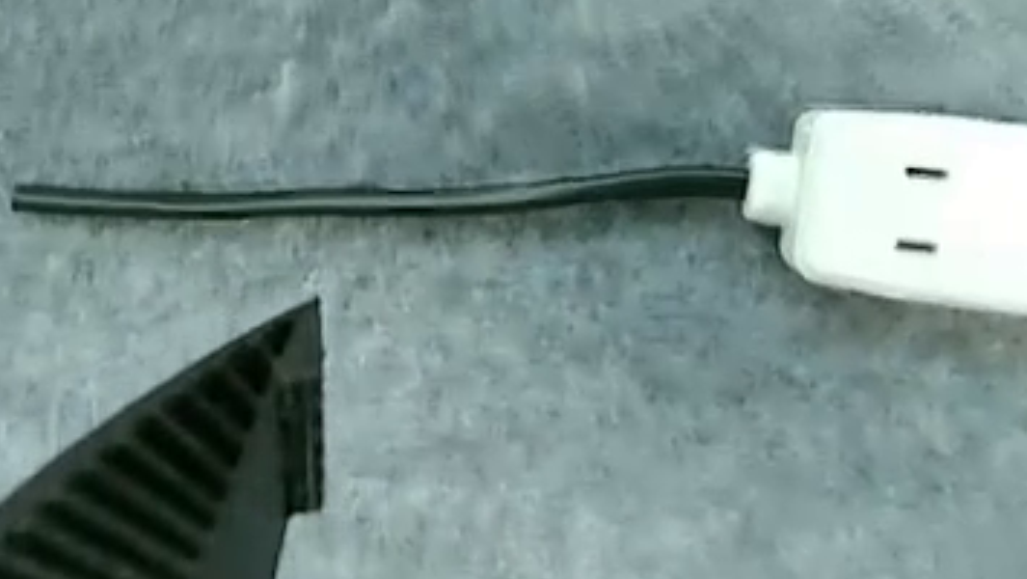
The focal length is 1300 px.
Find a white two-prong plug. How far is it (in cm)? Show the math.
Pixel: (892, 204)
Opposite edges: (927, 302), (946, 118)
Apparent span = √((946 - 927)² + (302 - 118)²) = 185 px
Actual span ≈ 2.9 cm
Distance = focal length × actual span / apparent span = 1300 × 2.9 / 185 = 20.4 cm
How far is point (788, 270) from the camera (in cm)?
22.8
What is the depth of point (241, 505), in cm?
11.1
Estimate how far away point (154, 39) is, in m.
0.238
